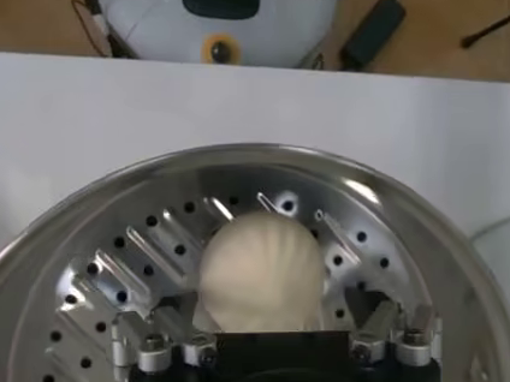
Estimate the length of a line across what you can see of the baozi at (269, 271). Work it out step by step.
Physical size ~ 7.1 cm
Opposite edges: (200, 271), (325, 271)
Apparent size = 325 - 200 = 125 px
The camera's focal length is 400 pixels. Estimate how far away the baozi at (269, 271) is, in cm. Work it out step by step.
Depth = focal length * physical size / apparent size = 400 * 7.1 / 125 = 22.7 cm
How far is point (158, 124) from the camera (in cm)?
38.5
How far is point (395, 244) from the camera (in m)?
0.27
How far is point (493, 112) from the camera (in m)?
0.43
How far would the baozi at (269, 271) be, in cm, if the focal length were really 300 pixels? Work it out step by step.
Depth = focal length * physical size / apparent size = 300 * 7.1 / 125 = 17.0 cm
